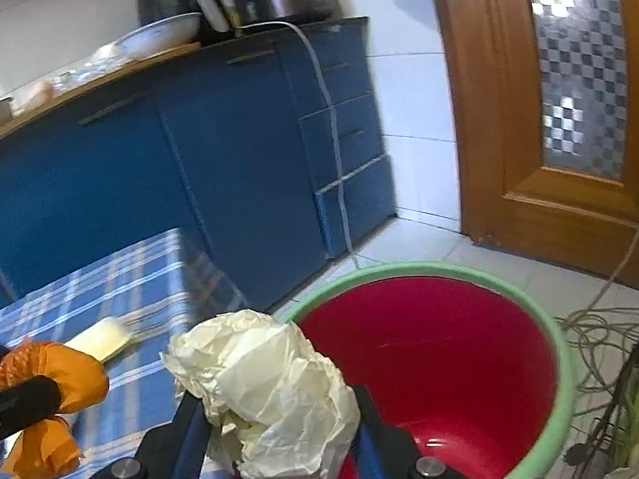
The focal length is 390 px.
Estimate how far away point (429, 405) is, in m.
0.426
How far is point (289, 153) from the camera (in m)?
1.028
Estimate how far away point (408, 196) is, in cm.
136.8
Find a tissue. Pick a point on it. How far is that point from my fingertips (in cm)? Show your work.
Where the fingertips would meet: pixel (281, 402), depth ≈ 12.9 cm
Tissue: pixel (281, 406), depth ≈ 9.8 cm
Forward = object depth - fingertip depth = 9.8 - 12.9 = -3.1 cm
Right of the fingertips ≈ 0.0 cm
Down from the fingertips ≈ -0.8 cm
Total distance = √(forward² + right² + down²) = √((-3.1)² + 0.0² + (-0.8)²) = 3.2 cm
